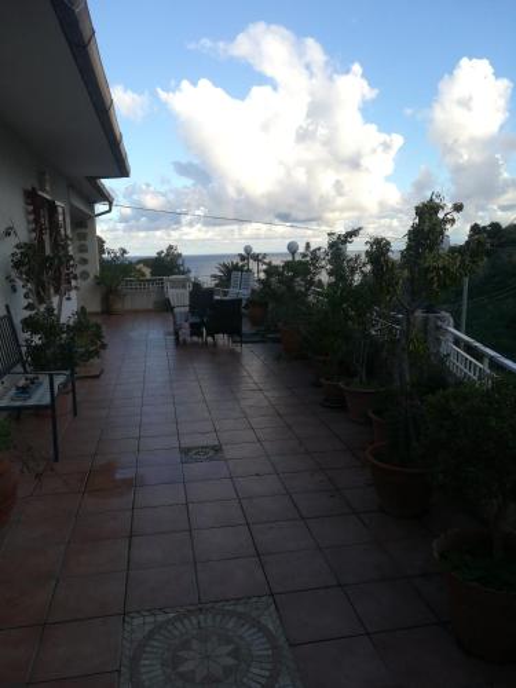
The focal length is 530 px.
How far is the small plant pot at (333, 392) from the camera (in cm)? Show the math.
Edge pixels: (333, 380), (333, 408)
True size ≈ 27.0 cm
Size in the image = 408 - 380 = 28 px
Distance = focal length * true size / size in the image = 530 * 27.0 / 28 = 511.1 cm
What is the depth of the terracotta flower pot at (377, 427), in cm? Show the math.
Edge pixels: (373, 411), (377, 443)
True size ≈ 21.9 cm
Size in the image = sqrt((377 - 373)^2 + (443 - 411)^2) = 32 px
Distance = focal length * true size / size in the image = 530 * 21.9 / 32 = 362.7 cm
